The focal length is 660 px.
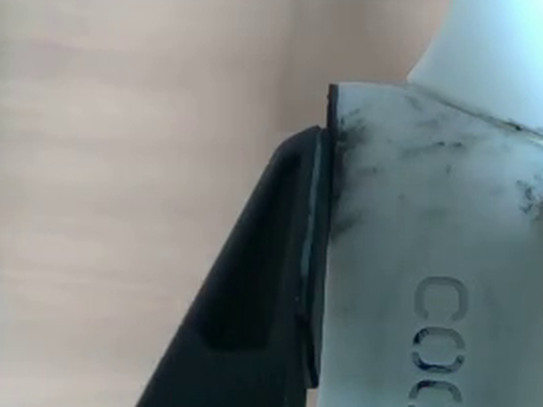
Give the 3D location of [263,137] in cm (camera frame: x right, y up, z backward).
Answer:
(-0.3, 3.5, -35.6)

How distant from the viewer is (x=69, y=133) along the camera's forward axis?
1.220 ft

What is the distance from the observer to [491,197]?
12.8 centimetres

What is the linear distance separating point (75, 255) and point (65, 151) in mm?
59

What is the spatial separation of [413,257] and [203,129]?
0.823 feet

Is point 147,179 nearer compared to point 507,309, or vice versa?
point 507,309

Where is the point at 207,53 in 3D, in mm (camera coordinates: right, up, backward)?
(-35, 86, -382)

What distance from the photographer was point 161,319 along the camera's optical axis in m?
0.324

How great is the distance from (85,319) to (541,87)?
0.255 meters

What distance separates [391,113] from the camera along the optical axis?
0.451ft

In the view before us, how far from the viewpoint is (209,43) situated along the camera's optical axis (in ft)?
1.262

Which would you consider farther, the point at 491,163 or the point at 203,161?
the point at 203,161

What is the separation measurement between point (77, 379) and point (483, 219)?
0.243 metres

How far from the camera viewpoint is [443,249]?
125 mm

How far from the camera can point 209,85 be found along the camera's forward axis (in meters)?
0.374

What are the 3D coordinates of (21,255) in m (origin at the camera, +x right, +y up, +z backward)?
(-0.119, -0.025, -0.348)

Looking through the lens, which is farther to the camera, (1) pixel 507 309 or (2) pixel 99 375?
(2) pixel 99 375

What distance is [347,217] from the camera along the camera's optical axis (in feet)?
0.428

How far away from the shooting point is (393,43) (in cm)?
37.0

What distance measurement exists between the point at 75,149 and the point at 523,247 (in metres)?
0.289
